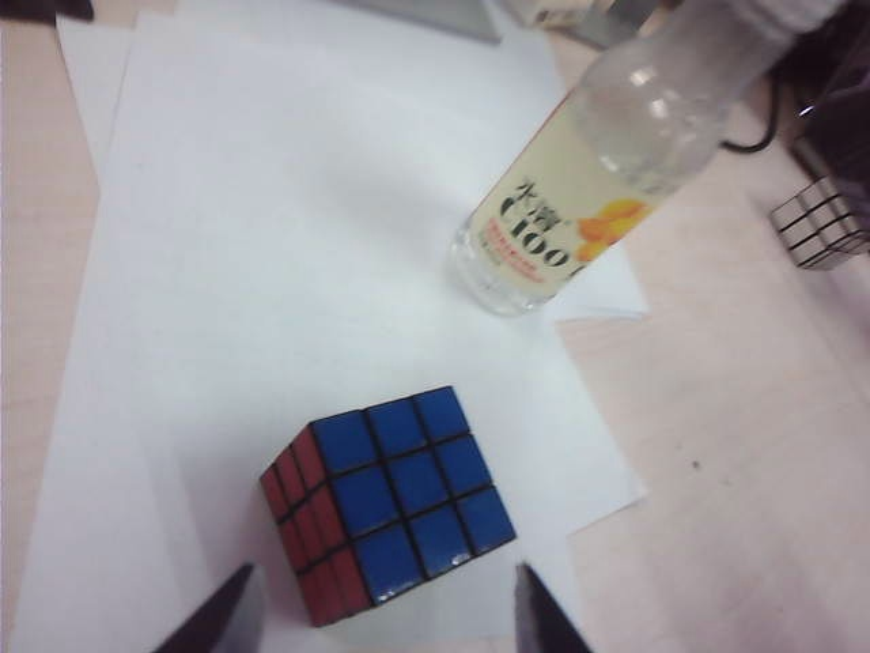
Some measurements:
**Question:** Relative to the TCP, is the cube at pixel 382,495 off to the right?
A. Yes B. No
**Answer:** B

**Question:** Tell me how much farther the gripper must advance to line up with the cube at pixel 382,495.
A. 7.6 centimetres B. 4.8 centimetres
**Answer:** A

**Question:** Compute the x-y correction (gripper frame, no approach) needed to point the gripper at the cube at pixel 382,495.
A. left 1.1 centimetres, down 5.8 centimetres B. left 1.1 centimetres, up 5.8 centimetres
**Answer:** A

